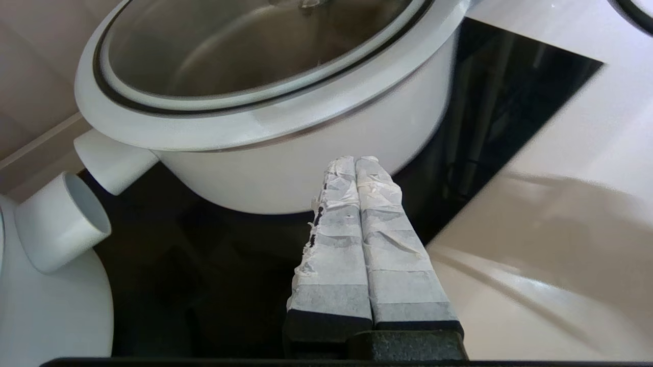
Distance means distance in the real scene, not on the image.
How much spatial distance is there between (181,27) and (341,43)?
0.185 m

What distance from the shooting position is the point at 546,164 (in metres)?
0.281

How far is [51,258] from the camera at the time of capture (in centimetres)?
23.2

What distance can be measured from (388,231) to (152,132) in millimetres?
197

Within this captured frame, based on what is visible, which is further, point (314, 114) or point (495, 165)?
point (495, 165)

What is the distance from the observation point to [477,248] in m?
0.257

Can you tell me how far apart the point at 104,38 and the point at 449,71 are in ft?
1.034

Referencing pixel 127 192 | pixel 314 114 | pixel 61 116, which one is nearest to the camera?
pixel 314 114

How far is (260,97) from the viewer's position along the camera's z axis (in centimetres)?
21.6

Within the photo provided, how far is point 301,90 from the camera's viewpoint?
0.214m

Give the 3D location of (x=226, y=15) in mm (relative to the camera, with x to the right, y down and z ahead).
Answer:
(-125, -216, 411)

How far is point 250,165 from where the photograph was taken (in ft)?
0.769

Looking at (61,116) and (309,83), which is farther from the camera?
(61,116)

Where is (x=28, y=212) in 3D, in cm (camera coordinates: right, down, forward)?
(-21.9, 1.8, 24.1)

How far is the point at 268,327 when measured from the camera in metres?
0.257

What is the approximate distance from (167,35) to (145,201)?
7.34 inches

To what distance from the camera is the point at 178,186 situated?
0.349 m
